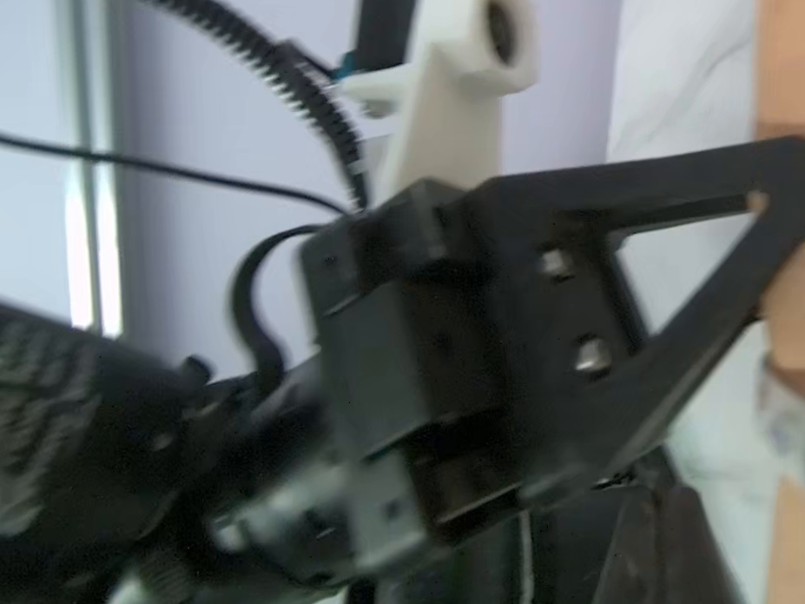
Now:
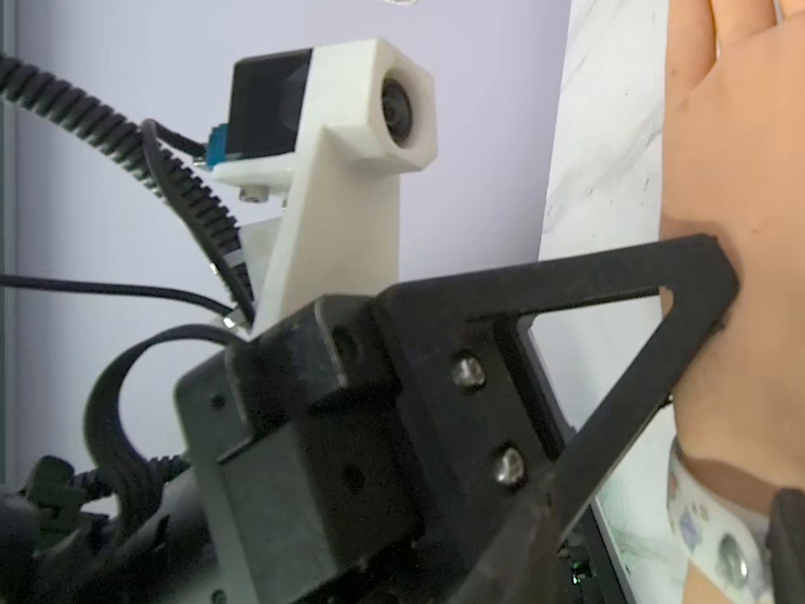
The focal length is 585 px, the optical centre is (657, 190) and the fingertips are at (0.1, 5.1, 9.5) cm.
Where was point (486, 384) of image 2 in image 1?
[573, 277]
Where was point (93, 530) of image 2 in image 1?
[231, 396]
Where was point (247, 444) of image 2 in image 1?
[353, 301]
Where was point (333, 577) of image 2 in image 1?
[422, 425]
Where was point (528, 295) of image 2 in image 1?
[615, 193]
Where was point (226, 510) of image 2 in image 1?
[333, 359]
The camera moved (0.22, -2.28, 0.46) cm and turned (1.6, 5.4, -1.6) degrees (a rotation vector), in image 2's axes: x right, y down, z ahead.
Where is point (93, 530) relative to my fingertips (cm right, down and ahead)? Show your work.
Same point in image 1: (231, 396)
Lens distortion: small
With the camera's turn undone = (231, 396) rotated by (-1.6, -5.4, 1.6) degrees = (128, 418)
Shift in y = 418 - 530 = -112 px
Pixels from centre = 418 - 190 = 228 px
Depth = (focal length * move down - pixels from centre * move ahead) / shift = (585 * (-2.28) - 228 * 0.46) / (-112) = (-1333.8 - 104.88) / (-112) = -1438.68 / (-112) = 12.8 cm
Right of the camera ~ -12.4 cm
Down from the camera ~ 6.9 cm
Offset = (right, down, depth) - fingertips = (-12.4, 6.9, 12.8) - (0.1, 5.1, 9.5) = (-12.5, 1.8, 3.3) cm
Would the fingertips close on that exact spot? no
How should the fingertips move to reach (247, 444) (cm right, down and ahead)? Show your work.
Same point in image 1: (353, 301)
Lens distortion: small
With the camera's turn undone = (353, 301) rotated by (-1.6, -5.4, 1.6) degrees = (274, 315)
Shift in y = 315 - 444 = -129 px
Pixels from centre = 315 - 190 = 125 px
Depth = (focal length * move down - pixels from centre * move ahead) / shift = (585 * (-2.28) - 125 * 0.46) / (-129) = (-1333.8 - 57.5) / (-129) = -1391.3 / (-129) = 10.8 cm
Right of the camera ~ -7.6 cm
Down from the camera ~ 4.4 cm
Offset = (right, down, depth) - fingertips = (-7.6, 4.4, 10.8) - (0.1, 5.1, 9.5) = (-7.7, -0.7, 1.3) cm
Would the fingertips close on that exact spot? no
